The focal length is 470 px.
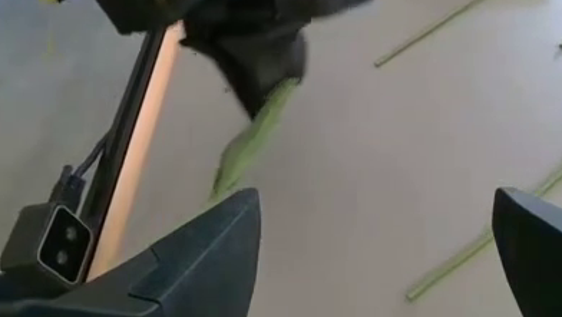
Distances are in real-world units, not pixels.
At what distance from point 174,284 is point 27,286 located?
308mm

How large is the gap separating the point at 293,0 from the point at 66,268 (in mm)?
240

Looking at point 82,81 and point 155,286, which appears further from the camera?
point 82,81

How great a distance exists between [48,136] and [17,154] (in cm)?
10.8

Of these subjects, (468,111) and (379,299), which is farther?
(468,111)

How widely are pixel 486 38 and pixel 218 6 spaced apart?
0.301m

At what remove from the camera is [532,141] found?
0.359m

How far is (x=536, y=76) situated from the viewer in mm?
400

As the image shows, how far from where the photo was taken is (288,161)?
1.290 ft

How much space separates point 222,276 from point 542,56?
1.439 ft

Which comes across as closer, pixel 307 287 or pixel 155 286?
pixel 155 286

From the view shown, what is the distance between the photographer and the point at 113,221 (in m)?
0.389

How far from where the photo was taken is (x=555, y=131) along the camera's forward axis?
36.0 cm

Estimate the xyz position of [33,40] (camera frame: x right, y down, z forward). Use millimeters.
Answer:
(-1084, -526, 2189)

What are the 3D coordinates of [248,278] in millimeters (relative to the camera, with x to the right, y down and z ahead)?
(-6, 24, 97)

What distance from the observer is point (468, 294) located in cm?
29.6

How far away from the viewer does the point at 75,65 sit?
201.6cm

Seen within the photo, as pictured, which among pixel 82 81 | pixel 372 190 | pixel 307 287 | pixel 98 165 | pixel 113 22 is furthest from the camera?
pixel 82 81

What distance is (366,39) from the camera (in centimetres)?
47.2

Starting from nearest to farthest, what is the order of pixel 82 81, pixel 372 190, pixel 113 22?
pixel 113 22, pixel 372 190, pixel 82 81

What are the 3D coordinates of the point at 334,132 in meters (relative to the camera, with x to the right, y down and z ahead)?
(0.048, -0.023, 0.403)

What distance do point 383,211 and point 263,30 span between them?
162mm

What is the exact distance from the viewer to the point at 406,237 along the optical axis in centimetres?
33.0
